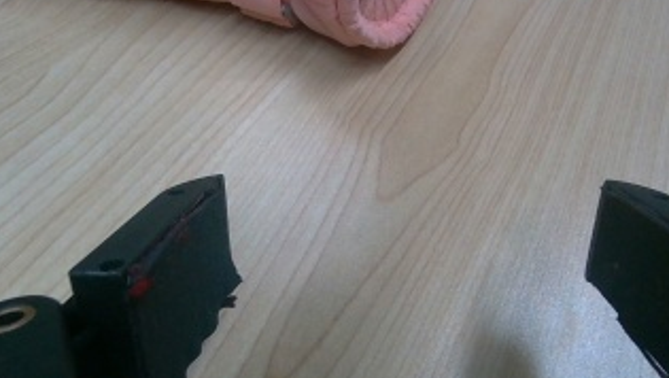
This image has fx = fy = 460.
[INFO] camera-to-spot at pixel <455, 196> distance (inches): 5.4
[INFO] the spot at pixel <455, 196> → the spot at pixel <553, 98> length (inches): 2.4
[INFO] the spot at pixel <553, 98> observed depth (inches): 6.4
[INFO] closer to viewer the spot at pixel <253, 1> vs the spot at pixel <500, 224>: spot at pixel <500, 224>
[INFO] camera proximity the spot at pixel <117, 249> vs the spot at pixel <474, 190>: spot at pixel <117, 249>
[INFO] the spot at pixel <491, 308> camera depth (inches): 4.6
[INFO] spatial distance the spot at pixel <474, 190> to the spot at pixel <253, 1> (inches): 4.2
